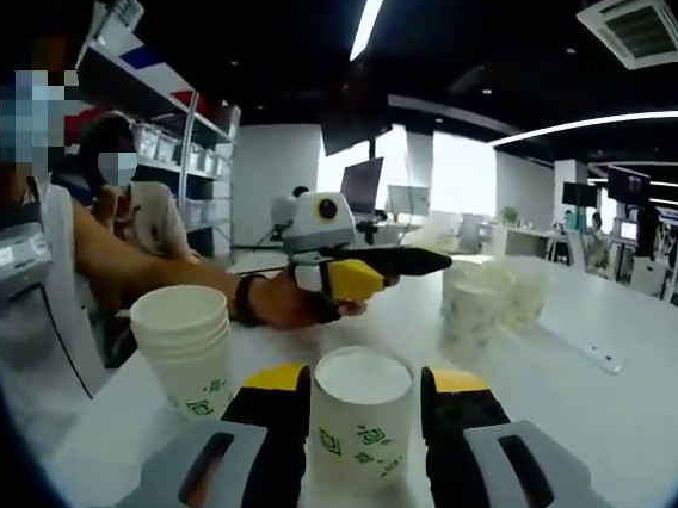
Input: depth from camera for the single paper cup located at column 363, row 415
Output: 86 millimetres.
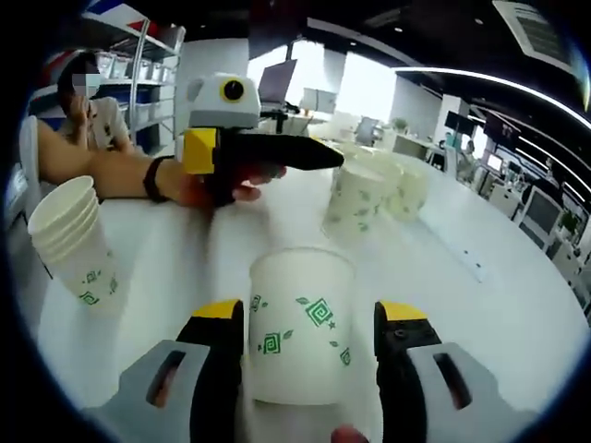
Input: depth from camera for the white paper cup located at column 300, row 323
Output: 81 millimetres.
